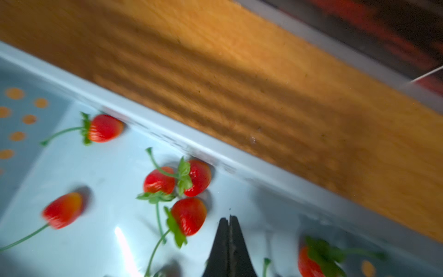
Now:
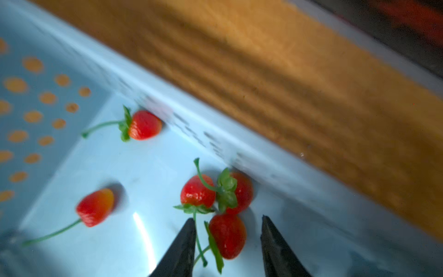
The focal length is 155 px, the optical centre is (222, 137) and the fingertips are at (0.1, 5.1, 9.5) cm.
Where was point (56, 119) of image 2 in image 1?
[13, 132]
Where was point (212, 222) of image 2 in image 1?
[174, 208]
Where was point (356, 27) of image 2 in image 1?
[294, 19]
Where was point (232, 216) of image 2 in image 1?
[191, 198]
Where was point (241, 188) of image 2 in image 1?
[197, 172]
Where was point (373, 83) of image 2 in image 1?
[311, 67]
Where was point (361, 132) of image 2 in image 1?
[302, 110]
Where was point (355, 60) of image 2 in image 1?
[295, 49]
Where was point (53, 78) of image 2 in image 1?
[4, 93]
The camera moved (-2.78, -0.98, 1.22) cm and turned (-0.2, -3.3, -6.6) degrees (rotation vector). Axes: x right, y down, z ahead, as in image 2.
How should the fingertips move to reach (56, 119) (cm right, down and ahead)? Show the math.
Match in image 1: (13, 132)
Lens distortion: small
Without the rotation = (13, 132) rotated by (0.2, 3.3, 6.6) degrees = (38, 110)
Disparity in x = 38 - 56 = -18 px
Pixels from centre = 38 - 222 = -184 px
Depth = (focal length × move right - pixels from centre × move ahead) / disparity = (155 × (-2.78) - (-184) × 1.22) / (-18) = (-430.9 - (-224.48)) / (-18) = -206.42 / (-18) = 11.5 cm
Right of the camera = (x - centre x) × depth / focal length = (56 - 222) × 11.5 / 155 = -12.3 cm
Down from the camera = (y - centre y) × depth / focal length = (119 - 137) × 11.5 / 155 = -1.3 cm
From the fingertips = (right, down, depth) - fingertips = (-12.3, -1.3, 11.5) - (0.1, 5.1, 9.5) = (-12.4, -6.4, 2.0) cm
Would closing now pinch that exact spot? no
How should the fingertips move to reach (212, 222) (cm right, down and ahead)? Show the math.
Match in image 1: (174, 208)
Lens distortion: small
Without the rotation = (174, 208) rotated by (0.2, 3.3, 6.6) degrees = (176, 201)
Disparity in x = 176 - 212 = -36 px
Pixels from centre = 176 - 222 = -46 px
Depth = (focal length × move right - pixels from centre × move ahead) / disparity = (155 × (-2.78) - (-46) × 1.22) / (-36) = (-430.9 - (-56.12)) / (-36) = -374.78 / (-36) = 10.4 cm
Right of the camera ≈ -0.6 cm
Down from the camera ≈ 5.3 cm
From the fingertips = (right, down, depth) - fingertips = (-0.6, 5.3, 10.4) - (0.1, 5.1, 9.5) = (-0.7, 0.2, 0.9) cm
Would closing now pinch that exact spot? maybe
